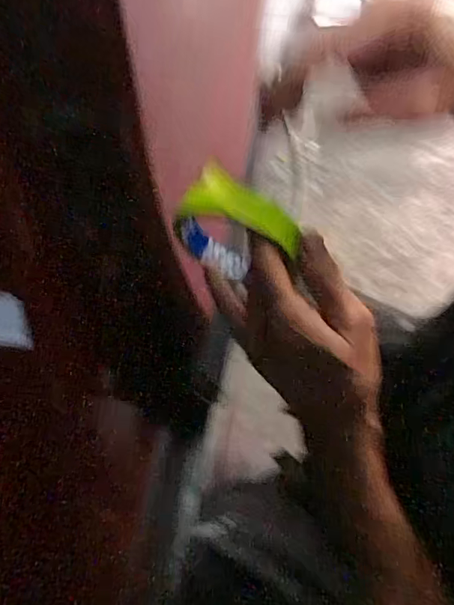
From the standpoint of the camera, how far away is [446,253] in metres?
1.07

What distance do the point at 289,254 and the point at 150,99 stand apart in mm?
423

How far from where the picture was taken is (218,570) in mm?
496

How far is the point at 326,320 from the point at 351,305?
0.02 meters

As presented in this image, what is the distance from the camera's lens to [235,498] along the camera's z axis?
0.58 m

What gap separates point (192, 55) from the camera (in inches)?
22.59

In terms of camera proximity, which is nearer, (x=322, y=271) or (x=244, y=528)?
(x=322, y=271)

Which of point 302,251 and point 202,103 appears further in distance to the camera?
point 202,103

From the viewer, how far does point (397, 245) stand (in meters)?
1.09

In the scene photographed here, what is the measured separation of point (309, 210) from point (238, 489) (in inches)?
27.93

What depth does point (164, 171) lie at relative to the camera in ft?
2.13

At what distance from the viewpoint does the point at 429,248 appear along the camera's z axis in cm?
108.3

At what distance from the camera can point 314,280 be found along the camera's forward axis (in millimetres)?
268

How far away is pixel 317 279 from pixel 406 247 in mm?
904

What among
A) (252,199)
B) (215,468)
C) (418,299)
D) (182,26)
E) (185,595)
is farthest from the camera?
(418,299)

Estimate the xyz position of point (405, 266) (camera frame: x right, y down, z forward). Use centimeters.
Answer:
(42.5, -8.6, 107.5)

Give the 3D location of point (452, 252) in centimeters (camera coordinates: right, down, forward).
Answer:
(53.5, -11.8, 106.9)

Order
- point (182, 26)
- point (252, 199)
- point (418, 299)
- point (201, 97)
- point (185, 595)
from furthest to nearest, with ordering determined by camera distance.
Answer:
point (418, 299) → point (201, 97) → point (182, 26) → point (185, 595) → point (252, 199)

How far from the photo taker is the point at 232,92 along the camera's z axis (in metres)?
0.63

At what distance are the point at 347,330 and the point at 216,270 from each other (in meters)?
0.11

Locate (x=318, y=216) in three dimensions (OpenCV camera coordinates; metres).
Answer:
(0.227, -0.214, 1.118)

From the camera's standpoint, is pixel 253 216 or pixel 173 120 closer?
pixel 253 216

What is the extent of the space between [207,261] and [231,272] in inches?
0.76
